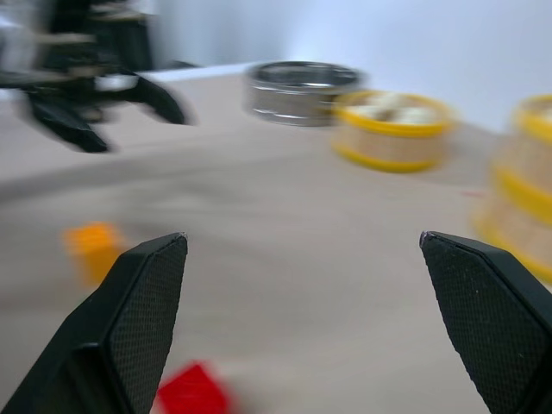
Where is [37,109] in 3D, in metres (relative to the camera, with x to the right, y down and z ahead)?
(-0.178, -0.073, 0.256)

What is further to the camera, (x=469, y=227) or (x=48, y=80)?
(x=469, y=227)

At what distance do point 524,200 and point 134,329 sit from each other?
334 mm

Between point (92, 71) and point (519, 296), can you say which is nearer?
point (519, 296)

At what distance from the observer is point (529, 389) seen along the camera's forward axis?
61mm

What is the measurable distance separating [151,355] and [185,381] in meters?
0.10

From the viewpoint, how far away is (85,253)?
242 mm

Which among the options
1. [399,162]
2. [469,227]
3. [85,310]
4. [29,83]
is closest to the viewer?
[85,310]

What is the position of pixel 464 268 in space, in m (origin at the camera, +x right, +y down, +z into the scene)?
(0.045, 0.015, 0.080)

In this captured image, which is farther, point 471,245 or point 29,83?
point 29,83

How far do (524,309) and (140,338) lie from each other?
0.07m

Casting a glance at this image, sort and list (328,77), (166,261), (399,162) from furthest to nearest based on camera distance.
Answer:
(328,77)
(399,162)
(166,261)

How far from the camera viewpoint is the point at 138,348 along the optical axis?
6.6cm

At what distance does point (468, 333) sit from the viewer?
7.8 centimetres

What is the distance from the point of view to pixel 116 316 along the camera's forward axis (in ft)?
0.20

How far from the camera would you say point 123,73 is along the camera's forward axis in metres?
0.30

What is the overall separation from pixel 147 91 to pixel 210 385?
247mm

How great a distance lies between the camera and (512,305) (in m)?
0.06

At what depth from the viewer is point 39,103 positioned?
0.26 meters

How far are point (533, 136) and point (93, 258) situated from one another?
0.36 metres

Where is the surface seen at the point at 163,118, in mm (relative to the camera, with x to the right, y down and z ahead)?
(-99, -80, 310)

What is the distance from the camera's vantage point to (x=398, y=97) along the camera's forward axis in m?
0.52
